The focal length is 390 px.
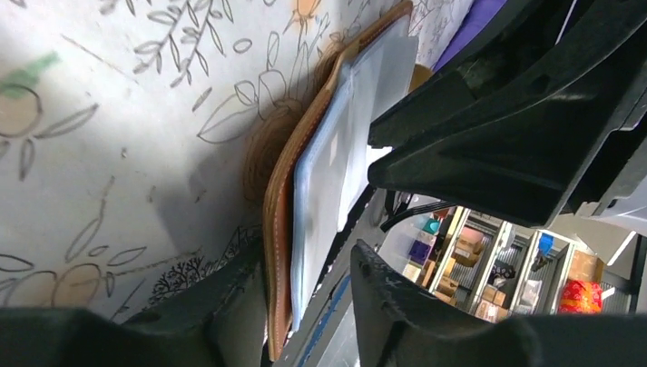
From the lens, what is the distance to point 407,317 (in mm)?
74

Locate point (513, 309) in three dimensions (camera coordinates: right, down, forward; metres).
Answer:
(1.797, 1.194, 3.683)

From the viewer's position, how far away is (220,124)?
0.108m

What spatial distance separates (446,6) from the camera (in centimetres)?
28.6

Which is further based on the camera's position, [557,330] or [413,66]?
[413,66]

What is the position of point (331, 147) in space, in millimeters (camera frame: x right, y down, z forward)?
(3, -13, 149)

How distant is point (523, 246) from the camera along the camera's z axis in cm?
415.4

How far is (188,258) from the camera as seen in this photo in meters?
0.117

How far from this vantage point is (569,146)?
149mm

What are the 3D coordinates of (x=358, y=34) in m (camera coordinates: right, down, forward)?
(0.015, -0.063, 0.168)

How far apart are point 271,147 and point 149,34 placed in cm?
6.5

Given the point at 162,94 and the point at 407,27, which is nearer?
the point at 162,94

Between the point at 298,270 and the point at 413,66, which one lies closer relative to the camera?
the point at 298,270

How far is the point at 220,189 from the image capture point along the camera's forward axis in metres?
0.119

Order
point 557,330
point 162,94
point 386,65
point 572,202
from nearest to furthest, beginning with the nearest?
point 557,330, point 162,94, point 572,202, point 386,65

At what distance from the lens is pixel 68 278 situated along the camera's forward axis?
80 mm

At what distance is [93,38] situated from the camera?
0.223ft

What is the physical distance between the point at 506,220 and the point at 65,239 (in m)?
0.164

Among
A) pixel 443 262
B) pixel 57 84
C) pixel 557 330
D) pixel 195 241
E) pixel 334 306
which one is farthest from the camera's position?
pixel 443 262

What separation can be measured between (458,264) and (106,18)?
14.384 ft

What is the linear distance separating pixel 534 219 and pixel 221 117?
0.445 feet

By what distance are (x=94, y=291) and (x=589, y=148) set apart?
16.0cm

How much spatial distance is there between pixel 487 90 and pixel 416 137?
0.044 metres
